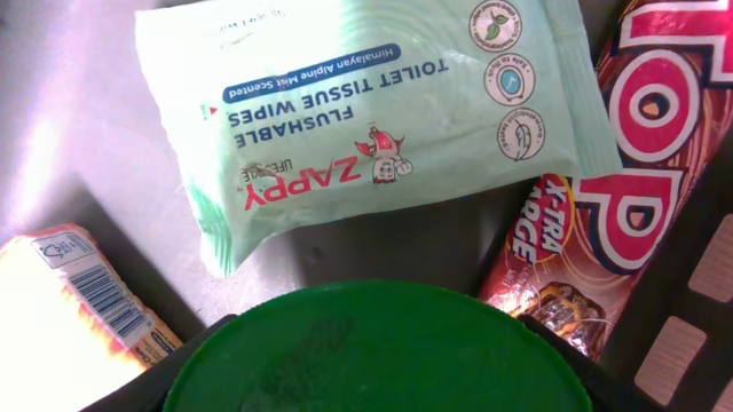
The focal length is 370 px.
Check whether the red snack packet sits less than 100 millimeters away from the jaw tips. Answer in JSON.
Answer:
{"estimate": true}
How far must I push the gripper forward so the fingertips line up with the pale green wipes pack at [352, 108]? Report lengths in millimetres. Answer in JSON.
Answer:
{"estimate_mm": 31}
distance gripper fingertips→the green lid? Report lengths in millimetres. Answer in JSON.
Answer:
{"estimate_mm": 32}
In the eye-in-hand camera, how far vertically is the pale green wipes pack from the gripper's approach line? Report lengths in millimetres. Answer in JSON. Use signs: + is down.
Answer:
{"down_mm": -52}
left/right distance from the fingertips to the pale green wipes pack
Report lengths in millimetres. Answer in JSON. Count right as positive.
Answer:
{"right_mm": -4}
